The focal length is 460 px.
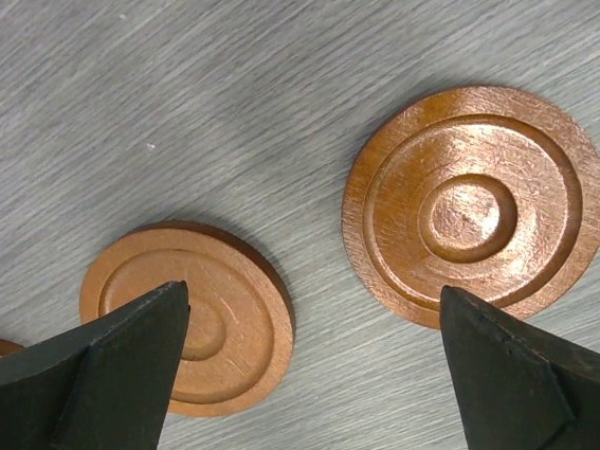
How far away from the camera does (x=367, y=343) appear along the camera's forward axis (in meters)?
0.23

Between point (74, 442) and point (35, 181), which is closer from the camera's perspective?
point (74, 442)

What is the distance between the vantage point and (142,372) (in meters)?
0.11

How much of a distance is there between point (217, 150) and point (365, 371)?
5.27 inches

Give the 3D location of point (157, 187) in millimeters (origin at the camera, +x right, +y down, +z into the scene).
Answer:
(-66, -17, 217)

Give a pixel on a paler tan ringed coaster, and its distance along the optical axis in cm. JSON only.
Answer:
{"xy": [232, 288], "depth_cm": 22.1}

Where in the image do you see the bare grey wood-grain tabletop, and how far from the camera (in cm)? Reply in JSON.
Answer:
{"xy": [84, 107], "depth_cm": 20.8}

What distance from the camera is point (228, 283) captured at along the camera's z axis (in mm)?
220

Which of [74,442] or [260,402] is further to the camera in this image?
[260,402]

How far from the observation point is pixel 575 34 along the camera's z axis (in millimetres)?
170

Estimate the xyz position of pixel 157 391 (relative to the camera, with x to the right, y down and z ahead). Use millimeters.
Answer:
(-38, 44, 121)

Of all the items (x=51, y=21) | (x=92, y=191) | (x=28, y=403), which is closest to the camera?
(x=28, y=403)

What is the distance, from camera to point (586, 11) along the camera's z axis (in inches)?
6.57

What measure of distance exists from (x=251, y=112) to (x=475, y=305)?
126 millimetres

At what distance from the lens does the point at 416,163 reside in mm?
188

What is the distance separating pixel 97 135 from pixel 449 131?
154mm

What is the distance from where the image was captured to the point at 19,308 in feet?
0.83

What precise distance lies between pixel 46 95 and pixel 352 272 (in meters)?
0.16

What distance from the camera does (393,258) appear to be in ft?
0.67
